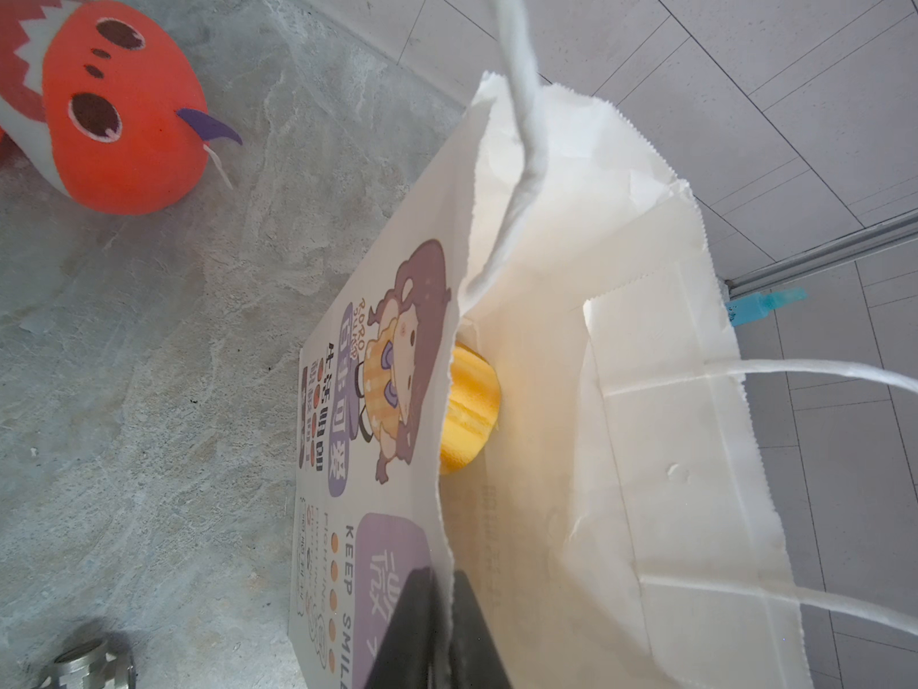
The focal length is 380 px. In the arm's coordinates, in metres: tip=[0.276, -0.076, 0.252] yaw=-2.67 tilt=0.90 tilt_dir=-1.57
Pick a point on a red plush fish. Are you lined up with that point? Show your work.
Red plush fish: at (80, 119)
Spot straight below the gripper: (382, 565)
Error right in the picture ≈ -0.140 m
Error up in the picture ≈ 0.210 m
Picture right, in the arm's axes = (cos(yaw), sin(yaw)) = (cos(-2.67), sin(-2.67)) = (-0.891, -0.454)
Picture up, in the arm's axes = (-sin(yaw), cos(yaw)) = (0.454, -0.891)
Move = error right · picture right + error up · picture up = -0.140 · (-0.891, -0.454) + 0.210 · (0.454, -0.891) = (0.220, -0.124) m
Target = tip + move = (0.276, -0.076) + (0.220, -0.124) = (0.496, -0.200) m
Length of the move = √(0.220² + (-0.124)²) = 0.253 m
Lined up (within 0.02 m)? 0.253 ≥ 0.02, so no
